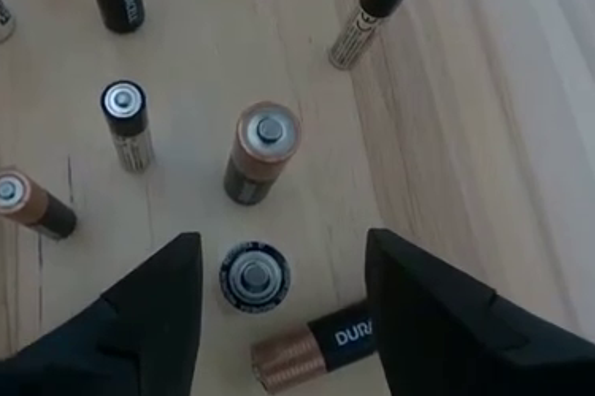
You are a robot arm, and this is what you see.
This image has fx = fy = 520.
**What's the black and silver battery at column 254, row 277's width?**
0.5in

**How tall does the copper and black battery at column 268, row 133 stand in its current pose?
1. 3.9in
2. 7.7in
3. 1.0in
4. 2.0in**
4. 2.0in

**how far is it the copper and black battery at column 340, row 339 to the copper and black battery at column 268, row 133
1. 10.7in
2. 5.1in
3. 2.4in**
3. 2.4in

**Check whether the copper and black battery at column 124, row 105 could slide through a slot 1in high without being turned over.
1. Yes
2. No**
2. No

